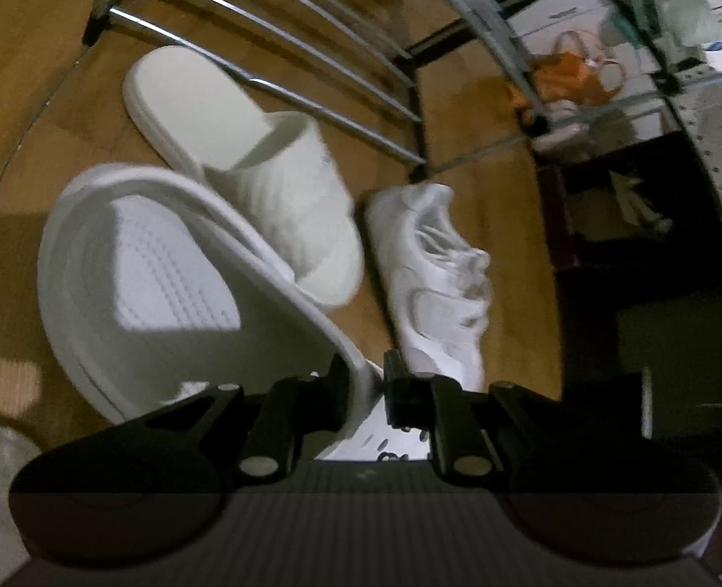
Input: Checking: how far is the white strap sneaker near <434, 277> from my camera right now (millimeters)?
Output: It's 324 mm away.
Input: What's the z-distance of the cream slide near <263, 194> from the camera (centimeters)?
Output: Roughly 20.7 cm from the viewpoint.
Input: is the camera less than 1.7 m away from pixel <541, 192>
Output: yes
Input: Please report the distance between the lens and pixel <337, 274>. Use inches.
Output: It's about 11.7 in away.
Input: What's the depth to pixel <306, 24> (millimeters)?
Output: 365 mm or so.
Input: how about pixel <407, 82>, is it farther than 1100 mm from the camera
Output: no
